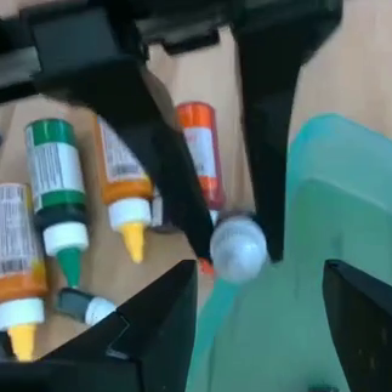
Along the approach direction, how far is the loose bottles located at 51,180 past the fingertips? Reply in plain English.

162 mm from the fingertips.

can u tell if the loose bottles located at 51,180 is left or right of gripper
Reply in plain English.

Confirmed: left.

